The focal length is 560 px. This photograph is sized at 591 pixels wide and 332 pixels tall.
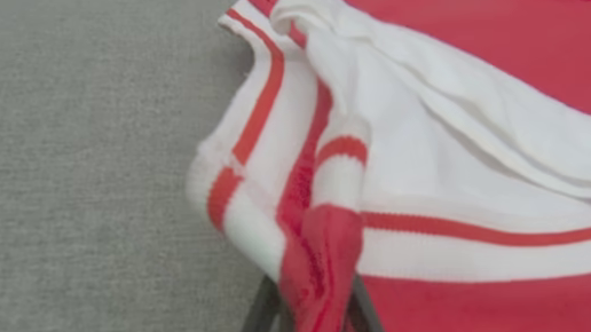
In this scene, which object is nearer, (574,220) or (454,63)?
(574,220)

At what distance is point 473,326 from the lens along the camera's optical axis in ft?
0.395

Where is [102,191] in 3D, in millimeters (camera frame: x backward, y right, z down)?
(-165, -56, 8)

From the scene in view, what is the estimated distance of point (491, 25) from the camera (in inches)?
9.71

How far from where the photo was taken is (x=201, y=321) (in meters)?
0.131

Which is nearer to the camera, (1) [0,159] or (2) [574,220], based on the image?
(2) [574,220]

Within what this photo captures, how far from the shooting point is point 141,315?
132 millimetres

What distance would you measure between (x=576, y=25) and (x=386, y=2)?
8.8 centimetres

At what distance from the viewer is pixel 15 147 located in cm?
18.1

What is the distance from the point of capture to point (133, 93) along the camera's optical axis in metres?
0.207

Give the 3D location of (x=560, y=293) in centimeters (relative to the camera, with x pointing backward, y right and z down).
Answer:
(-12.7, 6.3, 3.0)

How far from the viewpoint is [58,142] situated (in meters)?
0.183

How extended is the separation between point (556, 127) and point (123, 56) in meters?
0.161

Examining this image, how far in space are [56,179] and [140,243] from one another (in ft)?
0.129

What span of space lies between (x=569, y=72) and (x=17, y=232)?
0.200m

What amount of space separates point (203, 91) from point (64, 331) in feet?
0.345

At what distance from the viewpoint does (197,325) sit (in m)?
0.130

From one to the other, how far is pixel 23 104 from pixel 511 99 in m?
0.160

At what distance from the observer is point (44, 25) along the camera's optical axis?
0.251m

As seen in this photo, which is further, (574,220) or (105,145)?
(105,145)

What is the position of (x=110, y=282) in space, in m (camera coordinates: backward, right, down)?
(-0.139, -0.046, 0.029)
